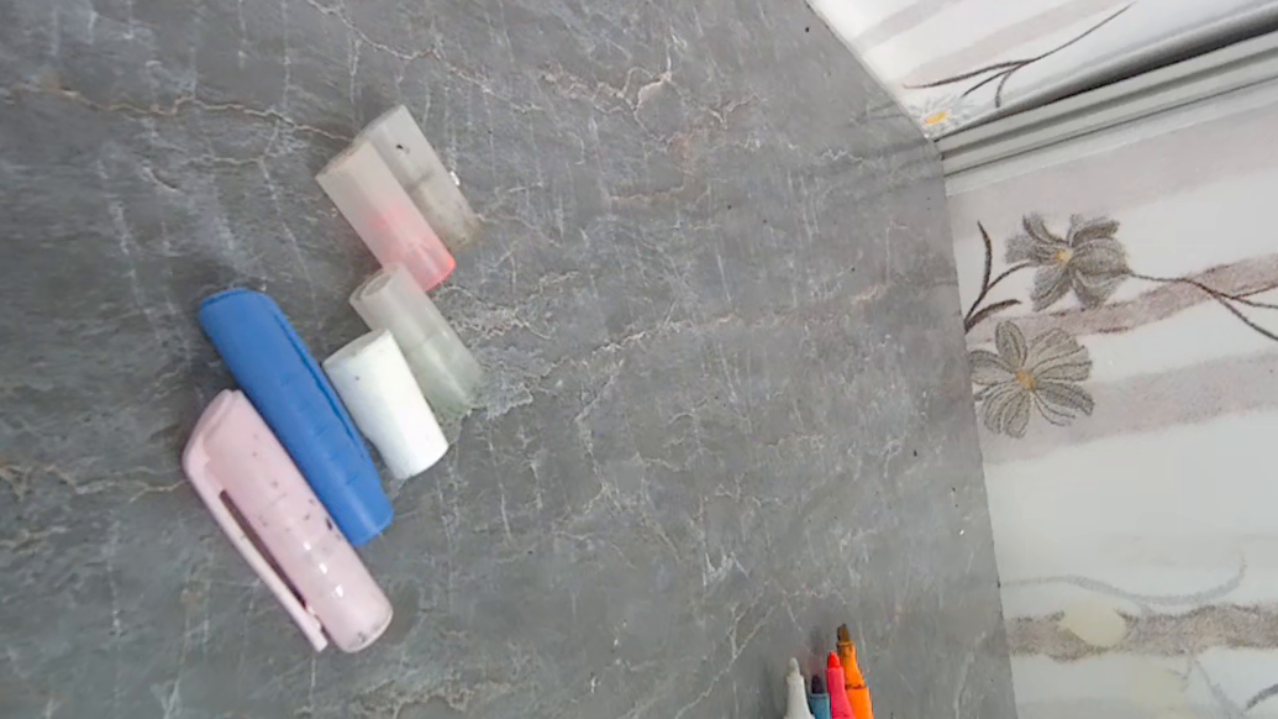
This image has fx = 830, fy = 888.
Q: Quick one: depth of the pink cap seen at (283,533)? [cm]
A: It's roughly 16.4 cm from the lens.
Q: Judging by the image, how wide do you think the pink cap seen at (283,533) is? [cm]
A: That'd be about 1.8 cm.
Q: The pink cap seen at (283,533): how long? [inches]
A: My estimate is 2.2 in.
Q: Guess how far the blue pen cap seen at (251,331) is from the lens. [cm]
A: 16.6 cm from the camera.
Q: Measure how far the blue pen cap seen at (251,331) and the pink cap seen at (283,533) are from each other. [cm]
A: About 3.8 cm.
